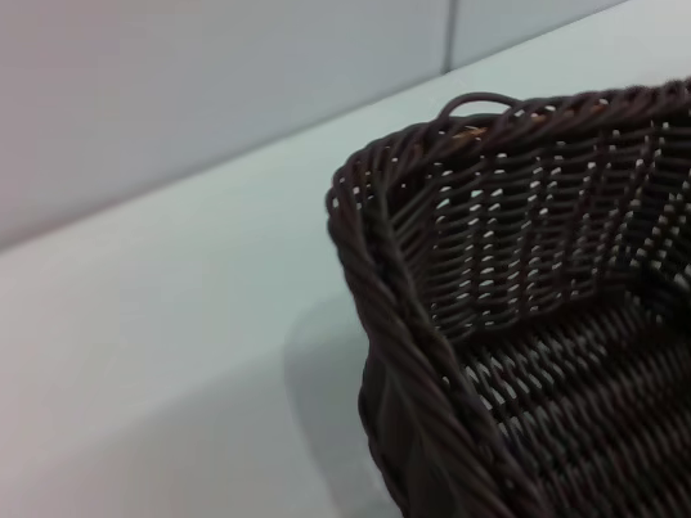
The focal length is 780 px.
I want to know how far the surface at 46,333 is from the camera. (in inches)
Approx. 17.0 inches

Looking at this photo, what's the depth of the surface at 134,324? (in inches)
Approx. 17.0 inches

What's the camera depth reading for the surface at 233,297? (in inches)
Approx. 17.4 inches

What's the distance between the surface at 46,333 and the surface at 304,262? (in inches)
Approx. 5.7 inches

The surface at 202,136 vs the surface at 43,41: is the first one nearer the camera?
No

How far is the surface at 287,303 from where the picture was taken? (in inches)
Approx. 17.4 inches

